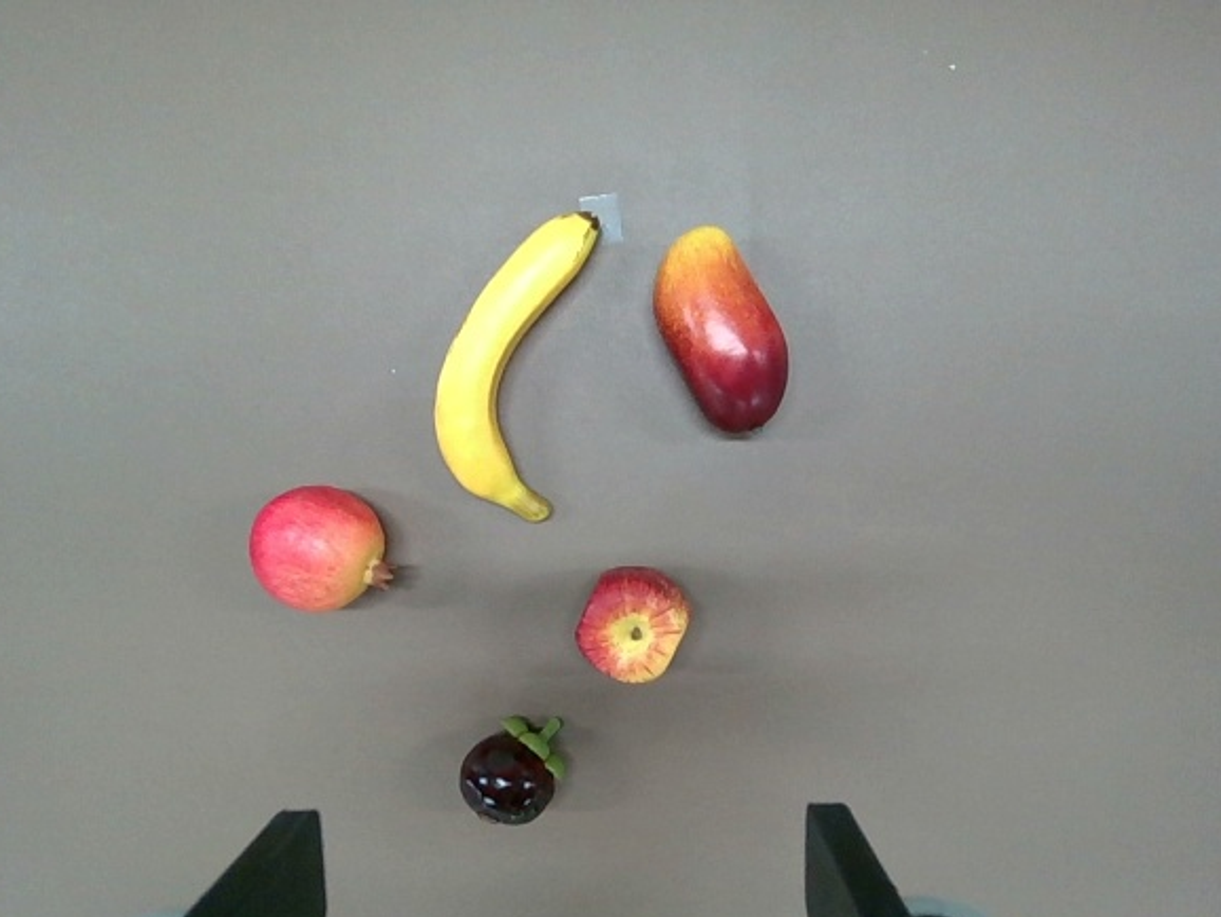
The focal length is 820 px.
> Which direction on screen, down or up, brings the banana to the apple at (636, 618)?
down
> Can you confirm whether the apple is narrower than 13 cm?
yes
